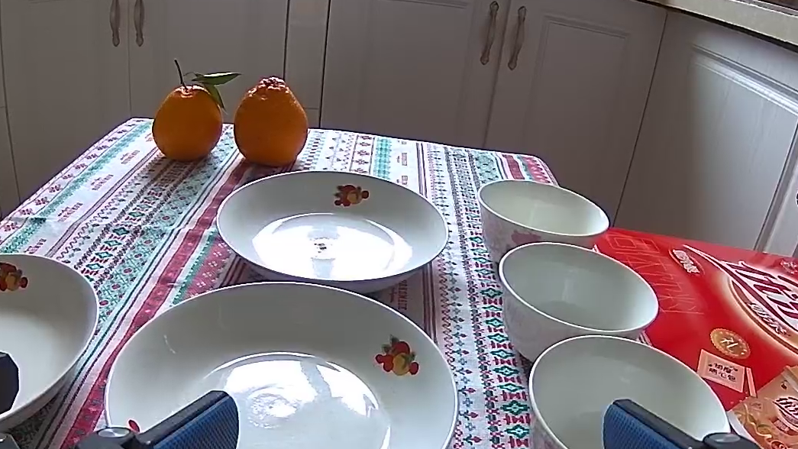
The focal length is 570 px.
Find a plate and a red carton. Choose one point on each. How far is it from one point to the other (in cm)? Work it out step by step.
Plate: pixel (355, 232), depth ≈ 48.9 cm
Red carton: pixel (796, 363), depth ≈ 43.0 cm
Gap in the image plane ≈ 41.2 cm
Depth gap = 48.9 - 43.0 = 5.9 cm
Straight-line distance = sqrt(gap in the image plane^2 + depth gap^2) = sqrt(41.2^2 + 5.9^2) = 41.6 cm
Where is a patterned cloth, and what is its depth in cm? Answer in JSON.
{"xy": [126, 215], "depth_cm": 46.9}
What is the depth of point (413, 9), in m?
1.133
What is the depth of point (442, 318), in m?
0.406
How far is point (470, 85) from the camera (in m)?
1.233
